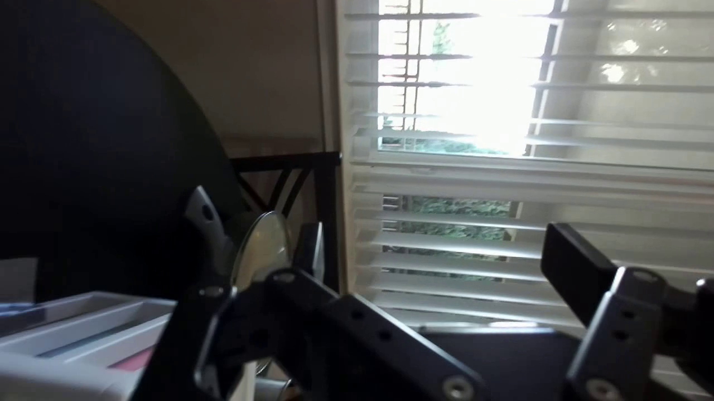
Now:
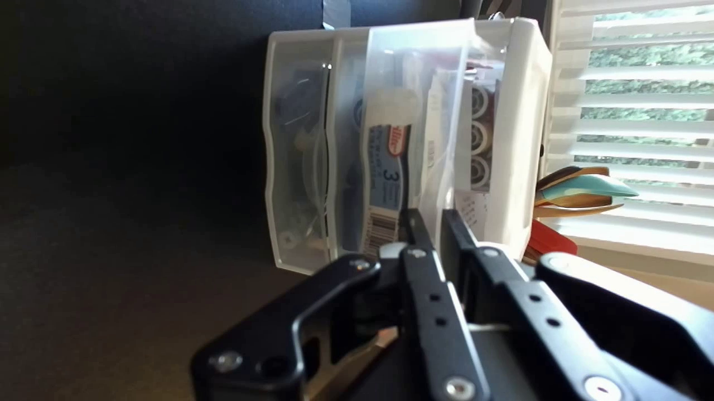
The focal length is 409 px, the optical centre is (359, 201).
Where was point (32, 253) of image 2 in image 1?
out of view
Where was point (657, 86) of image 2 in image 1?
[433, 252]
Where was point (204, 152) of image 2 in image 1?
out of view
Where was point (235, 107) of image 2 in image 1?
out of view
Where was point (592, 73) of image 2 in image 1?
[384, 238]
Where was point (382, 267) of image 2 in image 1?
on the gripper
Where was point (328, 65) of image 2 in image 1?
out of view
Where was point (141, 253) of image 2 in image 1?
out of view
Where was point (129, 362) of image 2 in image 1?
out of view
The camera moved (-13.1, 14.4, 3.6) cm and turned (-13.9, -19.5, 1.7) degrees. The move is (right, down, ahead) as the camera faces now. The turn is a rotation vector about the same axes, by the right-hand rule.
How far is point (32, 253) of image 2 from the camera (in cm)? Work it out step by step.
In image 1: out of view, so can't triangulate
Estimated depth ≈ 17.8 cm
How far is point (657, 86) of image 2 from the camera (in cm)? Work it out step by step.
In image 1: (433, 252)
Lens distortion: small
Without the rotation = (433, 252) rotated by (13.9, 19.5, -1.7) degrees = (594, 147)
Shift in x = 594 - 657 = -63 px
Pixels from centre = 594 - 359 = 235 px
Depth = (focal length * move right - pixels from centre * move ahead) / shift = (409 * (-13.1) - 235 * 3.6) / (-63) = (-5357.9 - 846) / (-63) = -6203.9 / (-63) = 98.5 cm
